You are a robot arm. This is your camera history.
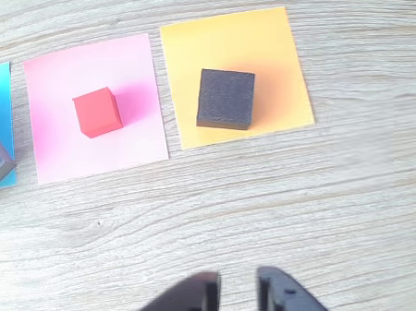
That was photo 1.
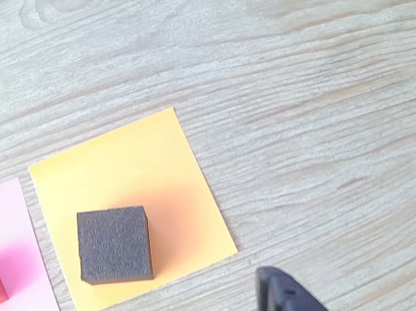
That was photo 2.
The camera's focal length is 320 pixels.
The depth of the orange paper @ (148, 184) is 35.7 centimetres.
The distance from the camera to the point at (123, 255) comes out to 29.7 centimetres.
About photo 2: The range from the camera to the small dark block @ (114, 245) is 30.0 centimetres.
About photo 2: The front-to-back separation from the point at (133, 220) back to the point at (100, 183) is 5.3 centimetres.
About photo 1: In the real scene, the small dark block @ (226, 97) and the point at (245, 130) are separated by 4.4 centimetres, point to point.
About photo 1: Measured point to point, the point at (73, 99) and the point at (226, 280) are 24.1 centimetres apart.
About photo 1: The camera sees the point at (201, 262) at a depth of 32.1 centimetres.
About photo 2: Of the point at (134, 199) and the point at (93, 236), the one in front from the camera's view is the point at (93, 236).
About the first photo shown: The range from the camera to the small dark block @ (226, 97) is 32.9 centimetres.
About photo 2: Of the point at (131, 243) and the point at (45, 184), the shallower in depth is the point at (131, 243).
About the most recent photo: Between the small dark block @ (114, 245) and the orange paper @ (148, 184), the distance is 8.0 centimetres.
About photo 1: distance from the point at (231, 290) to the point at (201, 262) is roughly 4.1 centimetres
